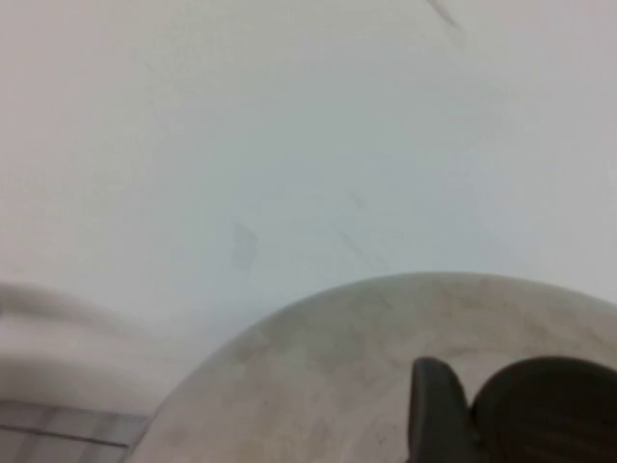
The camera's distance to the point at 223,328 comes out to 39 cm.
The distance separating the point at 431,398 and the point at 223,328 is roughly 31 cm.
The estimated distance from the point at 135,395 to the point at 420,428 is 40 cm.
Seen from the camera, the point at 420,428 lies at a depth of 9 cm.
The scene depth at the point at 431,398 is 10 cm.
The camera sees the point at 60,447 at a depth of 42 cm.
